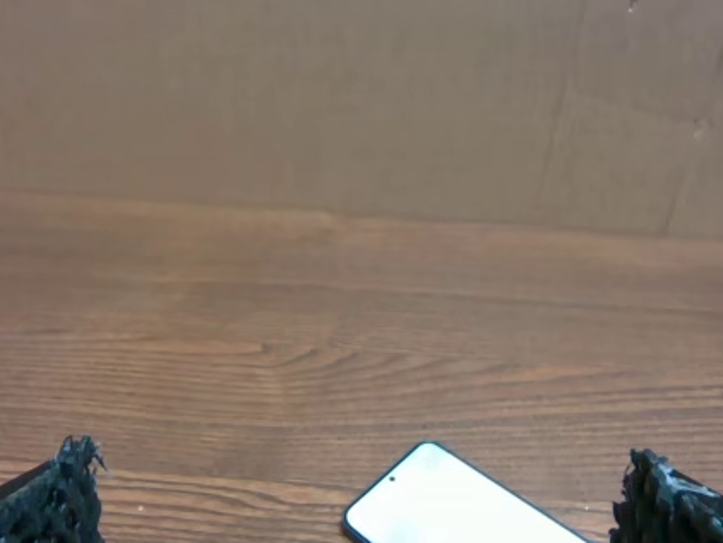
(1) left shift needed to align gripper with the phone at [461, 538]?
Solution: No
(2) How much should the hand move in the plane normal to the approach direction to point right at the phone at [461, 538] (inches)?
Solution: Right by 1.8 in, then down by 6.1 in
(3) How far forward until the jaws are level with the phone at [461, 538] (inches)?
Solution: 4.6 in
